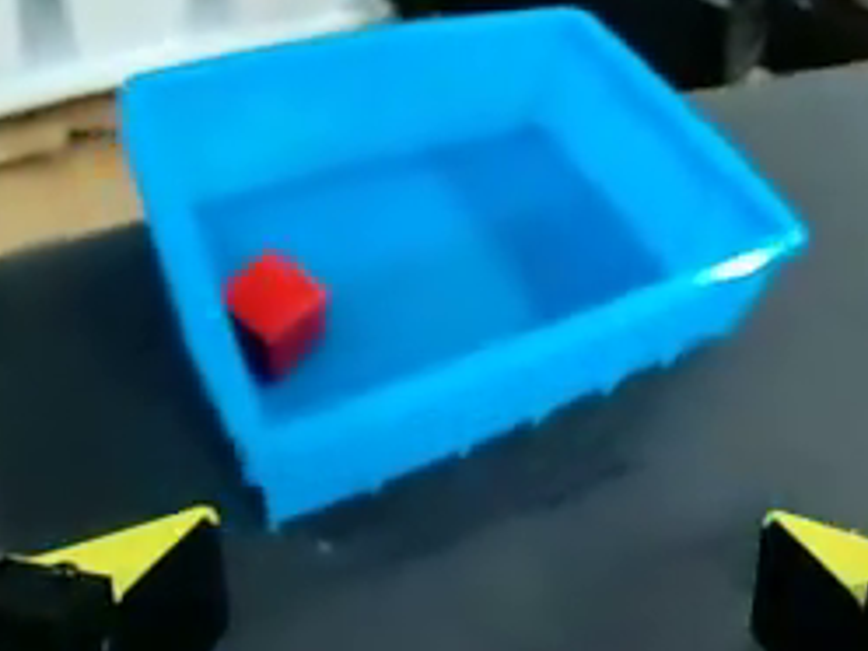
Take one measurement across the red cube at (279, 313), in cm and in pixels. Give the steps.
Physical span ≈ 3.9 cm
Edges: (249, 262), (304, 355)
Span in pixels = √((304 − 249)² + (355 − 262)²) = 108 px
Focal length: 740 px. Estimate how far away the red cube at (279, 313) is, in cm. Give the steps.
Distance = focal length × physical span ÷ span in pixels = 740 × 3.9 ÷ 108 = 26.7 cm
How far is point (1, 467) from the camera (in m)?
0.210
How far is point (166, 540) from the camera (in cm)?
8.9
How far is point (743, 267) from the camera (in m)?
0.260
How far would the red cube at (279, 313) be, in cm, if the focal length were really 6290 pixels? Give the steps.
Distance = focal length × physical span ÷ span in pixels = 6290 × 3.9 ÷ 108 = 227.1 cm
